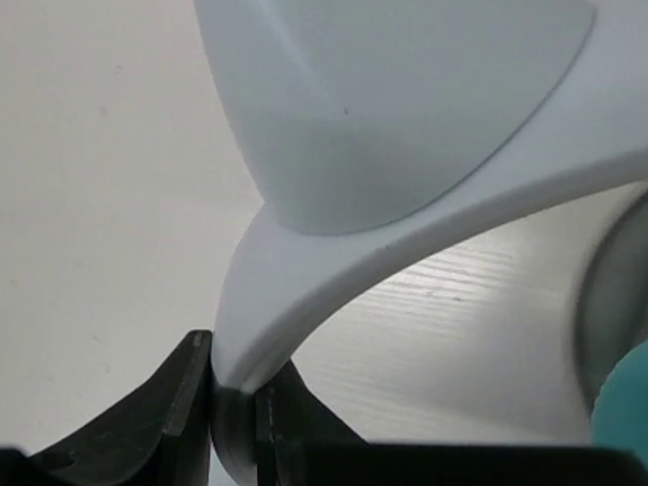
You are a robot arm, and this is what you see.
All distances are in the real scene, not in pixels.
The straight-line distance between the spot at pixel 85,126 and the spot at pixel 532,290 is 33.0 cm.
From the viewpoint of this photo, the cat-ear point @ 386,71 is 7.9 cm away.
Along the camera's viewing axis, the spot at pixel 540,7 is 8.1 cm out.
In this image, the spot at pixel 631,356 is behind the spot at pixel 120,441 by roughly 11.7 cm.
